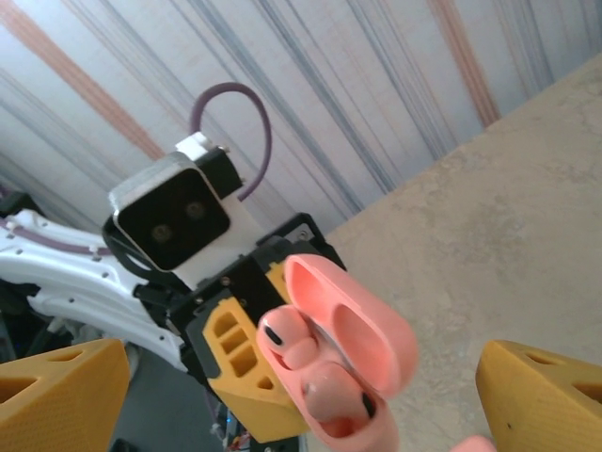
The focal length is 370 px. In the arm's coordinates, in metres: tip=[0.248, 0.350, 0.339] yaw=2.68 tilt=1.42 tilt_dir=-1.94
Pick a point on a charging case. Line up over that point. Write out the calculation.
Charging case: at (360, 333)
Where the gripper would land: (324, 377)
Offset right in the picture ≈ 0.011 m
Offset up in the picture ≈ 0.011 m
Picture right, in the arm's axes = (cos(yaw), sin(yaw)) = (cos(2.68), sin(2.68)) = (-0.895, 0.445)
Picture up, in the arm's axes = (-sin(yaw), cos(yaw)) = (-0.445, -0.895)
Move = offset right · picture right + offset up · picture up = 0.011 · (-0.895, 0.445) + 0.011 · (-0.445, -0.895) = (-0.015, -0.005) m
Goal = tip + move = (0.248, 0.350) + (-0.015, -0.005) = (0.233, 0.345) m
Distance to move = √((-0.015)² + (-0.005)²) = 0.016 m
Already lined up (within 0.02 m)? 0.016 < 0.02, so yes
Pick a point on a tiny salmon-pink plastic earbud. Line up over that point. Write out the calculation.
Tiny salmon-pink plastic earbud: at (335, 395)
Where the gripper would land: (324, 377)
Offset right in the picture ≈ 0.002 m
Offset up in the picture ≈ -0.004 m
Picture right, in the arm's axes = (cos(yaw), sin(yaw)) = (cos(2.68), sin(2.68)) = (-0.895, 0.445)
Picture up, in the arm's axes = (-sin(yaw), cos(yaw)) = (-0.445, -0.895)
Move = offset right · picture right + offset up · picture up = 0.002 · (-0.895, 0.445) + (-0.004) · (-0.445, -0.895) = (0.000, 0.004) m
Goal = tip + move = (0.248, 0.350) + (0.000, 0.004) = (0.248, 0.354) m
Distance to move = √(0.000² + 0.004²) = 0.004 m
Already lined up (within 0.02 m)? 0.004 < 0.02, so yes
